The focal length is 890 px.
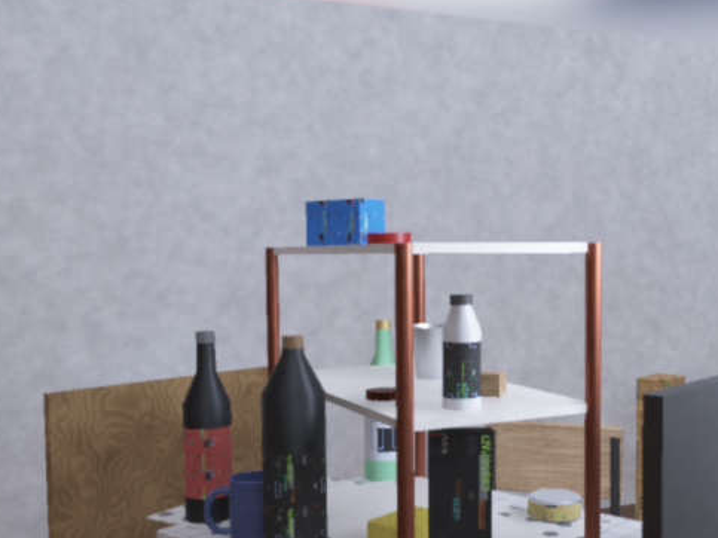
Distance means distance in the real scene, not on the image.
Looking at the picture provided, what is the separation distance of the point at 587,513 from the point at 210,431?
60.1 centimetres

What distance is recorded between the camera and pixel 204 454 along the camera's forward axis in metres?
1.41

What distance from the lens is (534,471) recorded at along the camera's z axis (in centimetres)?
263.0

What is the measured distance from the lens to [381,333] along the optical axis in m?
1.66

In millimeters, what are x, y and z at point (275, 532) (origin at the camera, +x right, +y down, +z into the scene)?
(-112, 355, 1195)

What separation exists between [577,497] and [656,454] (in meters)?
0.64

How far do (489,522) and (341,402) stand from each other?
0.26m

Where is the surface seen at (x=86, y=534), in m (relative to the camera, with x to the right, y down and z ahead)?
(-0.500, 0.490, 1.669)

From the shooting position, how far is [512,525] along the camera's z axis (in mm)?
1309

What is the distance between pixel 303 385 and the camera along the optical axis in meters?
1.20

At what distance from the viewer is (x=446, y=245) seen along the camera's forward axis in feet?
3.48

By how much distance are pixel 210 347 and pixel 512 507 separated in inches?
22.02

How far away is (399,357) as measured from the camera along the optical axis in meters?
1.03

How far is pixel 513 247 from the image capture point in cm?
109.6

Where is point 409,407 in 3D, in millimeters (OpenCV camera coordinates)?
(59, 163, 1031)

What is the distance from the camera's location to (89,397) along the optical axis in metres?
1.68
